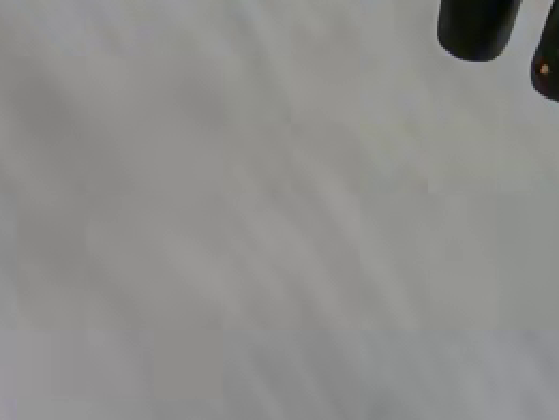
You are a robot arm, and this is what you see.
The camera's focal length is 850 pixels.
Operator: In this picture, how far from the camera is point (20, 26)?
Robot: 53.1 centimetres.
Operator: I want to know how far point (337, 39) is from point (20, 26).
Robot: 19.8 centimetres.
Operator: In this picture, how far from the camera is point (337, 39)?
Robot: 53.9 centimetres.
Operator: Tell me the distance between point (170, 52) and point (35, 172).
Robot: 12.0 centimetres.
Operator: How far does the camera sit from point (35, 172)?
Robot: 55.6 centimetres.
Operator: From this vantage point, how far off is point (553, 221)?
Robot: 57.1 centimetres.
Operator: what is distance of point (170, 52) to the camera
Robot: 53.8 centimetres.
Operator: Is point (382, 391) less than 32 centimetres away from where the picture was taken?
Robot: No.
